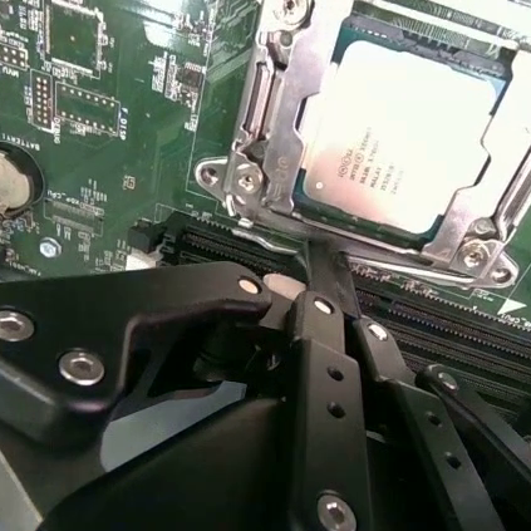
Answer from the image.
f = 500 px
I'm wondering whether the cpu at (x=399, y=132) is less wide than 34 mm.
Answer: No.
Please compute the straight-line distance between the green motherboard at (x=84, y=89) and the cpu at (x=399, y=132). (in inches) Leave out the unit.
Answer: 3.7
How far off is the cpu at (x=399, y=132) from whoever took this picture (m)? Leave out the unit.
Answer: 0.129
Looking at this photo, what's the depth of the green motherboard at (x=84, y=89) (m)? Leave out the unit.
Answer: 0.146
